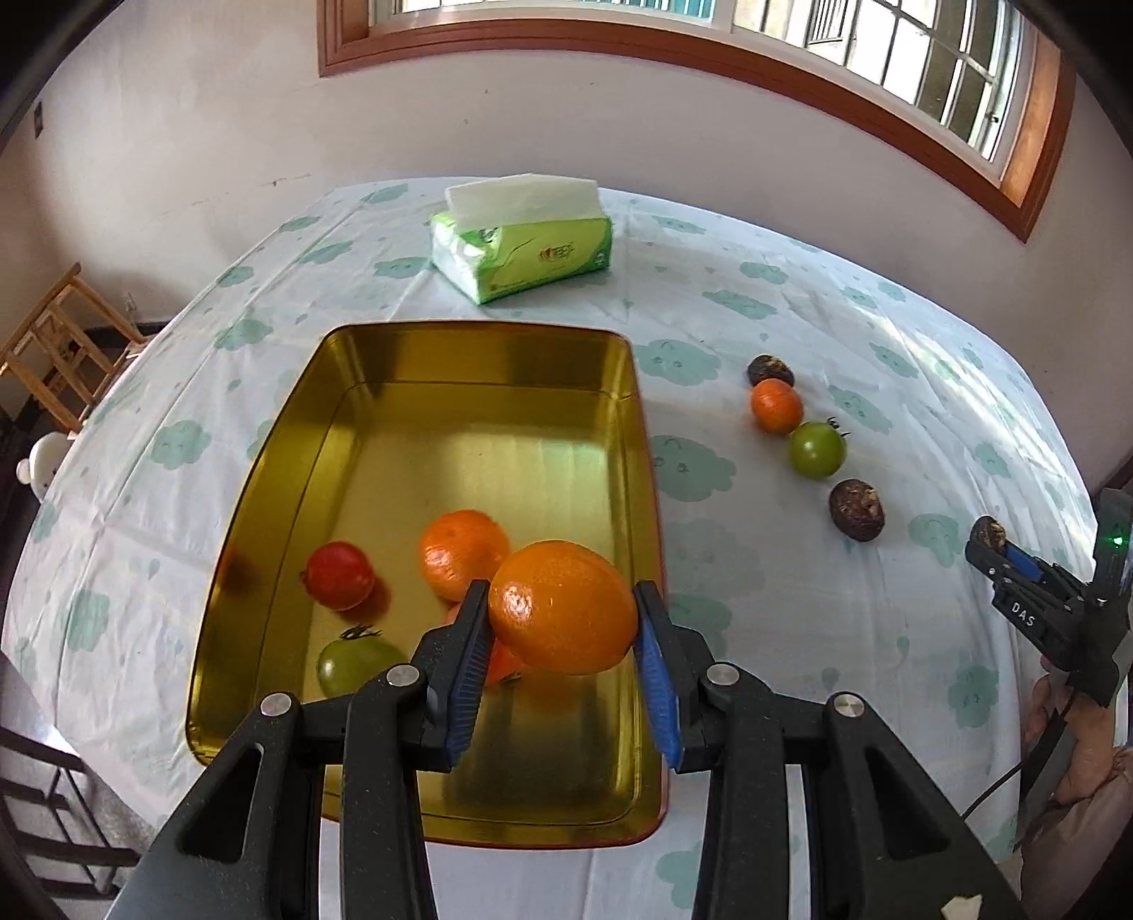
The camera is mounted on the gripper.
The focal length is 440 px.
Question: Where is the green tissue pack located with respect to the camera? Answer as x, y, z in centimeters, with axes x right, y up, z backward.
Answer: (-3.7, 18.5, -28.8)

Question: From the gripper camera's point of view, where exactly is the tangerine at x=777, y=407? Please answer with x, y, z in centimeters using the axes x right, y up, z backward.
Answer: (13.2, 4.6, -24.5)

